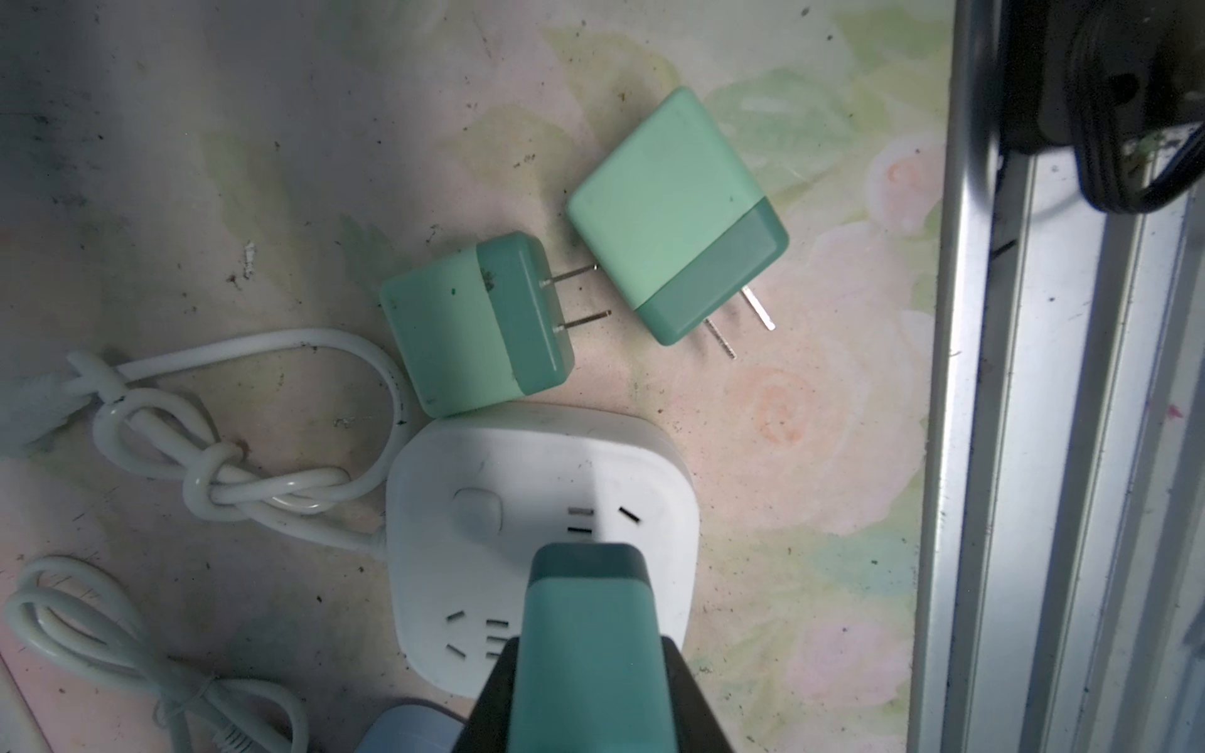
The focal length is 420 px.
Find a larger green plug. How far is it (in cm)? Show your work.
Location: (672, 216)
Endpoints: (621, 145), (733, 295)
Size in pixels = √((733 - 621)² + (295 - 145)²) = 187 px
True size ≈ 4.5 cm
Depth = focal length × true size / size in pixels = 420 × 4.5 / 187 = 10.1 cm
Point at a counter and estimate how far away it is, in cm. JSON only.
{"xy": [816, 456], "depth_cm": 14.6}
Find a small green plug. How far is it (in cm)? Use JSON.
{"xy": [476, 327], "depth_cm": 11.7}
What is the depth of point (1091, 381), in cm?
13.4
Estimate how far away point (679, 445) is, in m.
0.149
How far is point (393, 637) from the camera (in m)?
0.181
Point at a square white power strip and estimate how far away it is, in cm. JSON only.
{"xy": [494, 468], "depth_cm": 12.3}
